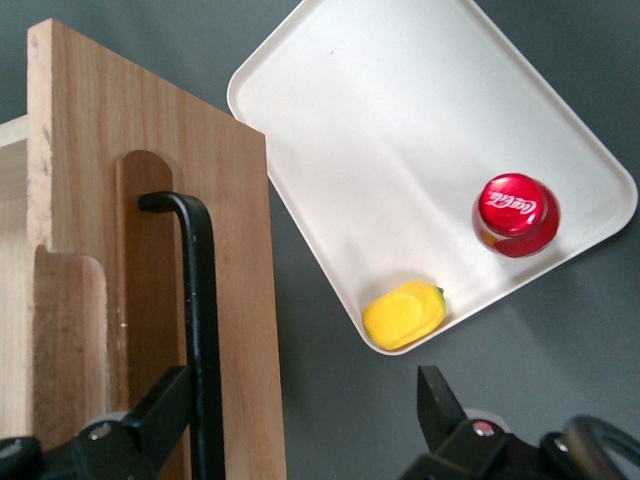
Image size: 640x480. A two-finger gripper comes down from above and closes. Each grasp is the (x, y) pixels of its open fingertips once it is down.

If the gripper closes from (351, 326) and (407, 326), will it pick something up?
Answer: No

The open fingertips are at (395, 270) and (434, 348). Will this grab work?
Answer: Yes

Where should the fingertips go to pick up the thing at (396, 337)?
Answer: [[390, 279], [426, 345]]

